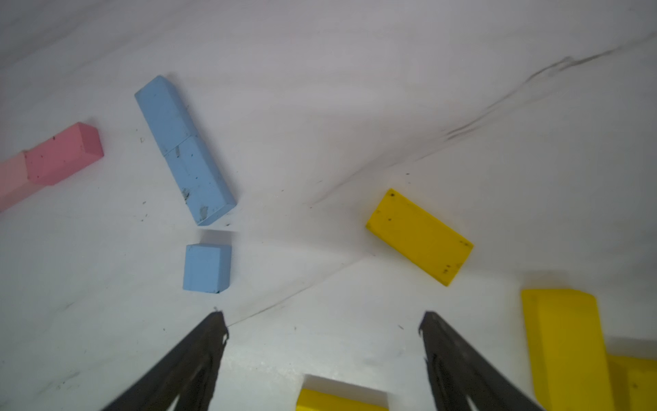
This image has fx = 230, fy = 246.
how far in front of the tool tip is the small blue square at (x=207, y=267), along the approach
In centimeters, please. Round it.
That'd be 6 centimeters.

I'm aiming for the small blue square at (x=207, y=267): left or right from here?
Hmm, left.

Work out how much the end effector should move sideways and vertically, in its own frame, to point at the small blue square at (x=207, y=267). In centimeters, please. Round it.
Move 8 centimeters to the left and 3 centimeters down.

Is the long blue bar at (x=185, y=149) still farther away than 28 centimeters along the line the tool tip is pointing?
Nope.

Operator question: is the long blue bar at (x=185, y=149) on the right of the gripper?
Nope.

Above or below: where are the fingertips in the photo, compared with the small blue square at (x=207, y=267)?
In the photo, the fingertips are below the small blue square at (x=207, y=267).

